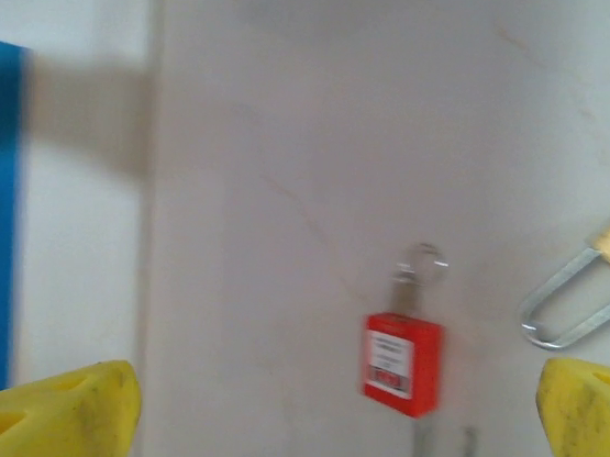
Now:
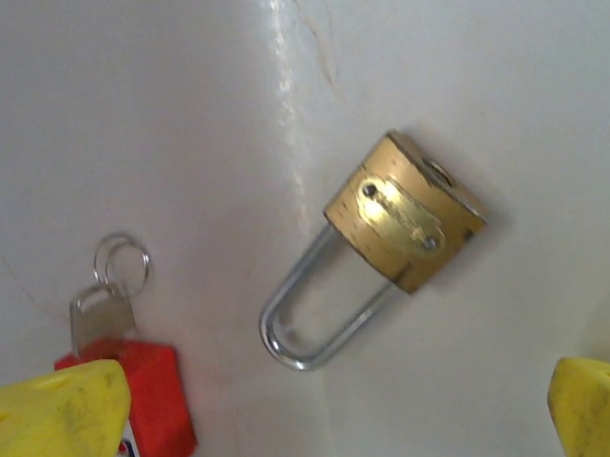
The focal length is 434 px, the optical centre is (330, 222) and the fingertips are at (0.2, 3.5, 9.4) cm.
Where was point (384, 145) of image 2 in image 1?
out of view
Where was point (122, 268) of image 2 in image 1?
[420, 268]
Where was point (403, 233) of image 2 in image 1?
out of view
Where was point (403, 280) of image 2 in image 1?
out of view
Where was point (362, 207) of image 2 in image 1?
out of view
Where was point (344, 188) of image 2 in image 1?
[607, 227]
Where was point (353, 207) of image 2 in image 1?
out of view
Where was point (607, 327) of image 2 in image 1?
out of view
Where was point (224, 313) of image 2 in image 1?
[490, 306]
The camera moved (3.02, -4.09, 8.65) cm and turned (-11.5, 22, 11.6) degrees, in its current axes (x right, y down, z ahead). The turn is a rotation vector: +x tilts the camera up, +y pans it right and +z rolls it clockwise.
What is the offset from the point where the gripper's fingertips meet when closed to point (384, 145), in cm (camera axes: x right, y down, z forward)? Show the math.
Match in image 1: out of view, so can't triangulate
Depth by eye ≈ 9.6 cm
Right of the camera = (x − centre x) × depth / focal length = (384 − 330) × 9.6 / 434 = 1.2 cm
Down from the camera = (y − centre y) × depth / focal length = (145 − 222) × 9.6 / 434 = -1.7 cm
Offset = (right, down, depth) − fingertips = (1.2, -1.7, 9.6) − (0.2, 3.5, 9.4) = (1.0, -5.2, 0.2) cm
Between the fingers? no
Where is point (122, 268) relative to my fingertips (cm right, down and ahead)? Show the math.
Match in image 1: (420, 268)
Lens distortion: small
With the camera's turn undone = (420, 268) rotated by (11.5, -22, -11.6) degrees = (250, 178)
Disparity in x = 250 − 122 = 128 px
Pixels from centre = 250 − 330 = -80 px
Depth = (focal length × move right − pixels from centre × move ahead) / disparity = (434 × 3.02 − (-80) × 8.65) / 128 = (1310.68 − (-692)) / 128 = 2002.68 / 128 = 15.6 cm
Right of the camera = (x − centre x) × depth / focal length = (122 − 330) × 15.6 / 434 = -7.5 cm
Down from the camera = (y − centre y) × depth / focal length = (268 − 222) × 15.6 / 434 = 1.7 cm
Offset = (right, down, depth) − fingertips = (-7.5, 1.7, 15.6) − (0.2, 3.5, 9.4) = (-7.7, -1.8, 6.2) cm
Between the fingers? no
